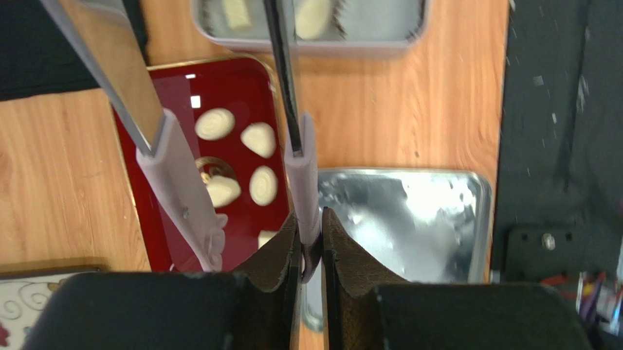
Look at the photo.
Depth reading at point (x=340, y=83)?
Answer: 0.299 m.
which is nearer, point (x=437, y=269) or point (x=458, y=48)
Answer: Point (x=458, y=48).
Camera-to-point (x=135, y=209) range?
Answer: 0.328 m.
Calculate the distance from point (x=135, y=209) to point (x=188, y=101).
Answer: 0.126 m.
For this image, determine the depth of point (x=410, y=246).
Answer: 0.327 m.
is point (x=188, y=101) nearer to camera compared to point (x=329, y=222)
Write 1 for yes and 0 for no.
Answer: 0
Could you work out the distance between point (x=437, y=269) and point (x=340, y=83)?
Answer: 0.214 m.
